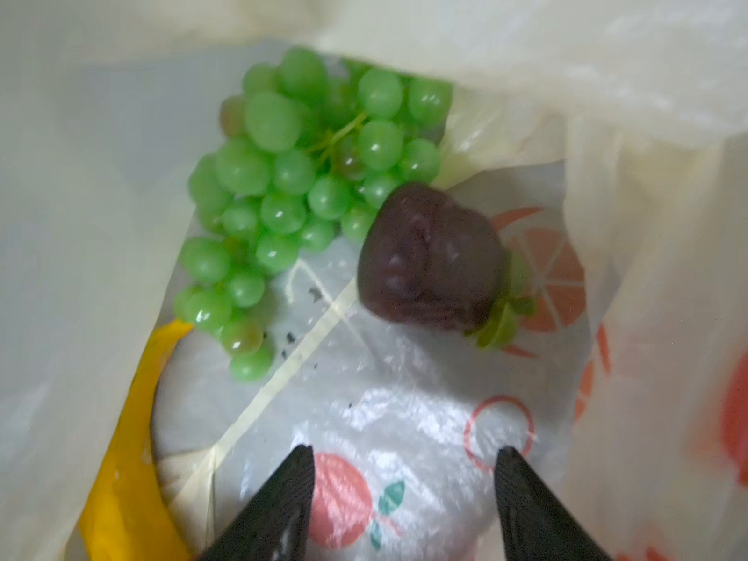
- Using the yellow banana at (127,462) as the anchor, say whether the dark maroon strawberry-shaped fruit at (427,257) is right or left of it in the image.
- Right
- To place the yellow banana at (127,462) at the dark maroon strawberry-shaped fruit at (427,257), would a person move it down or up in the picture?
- Up
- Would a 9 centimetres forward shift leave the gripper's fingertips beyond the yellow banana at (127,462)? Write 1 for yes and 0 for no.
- 1
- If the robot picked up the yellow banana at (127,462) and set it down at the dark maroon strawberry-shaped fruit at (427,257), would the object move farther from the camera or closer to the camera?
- Closer
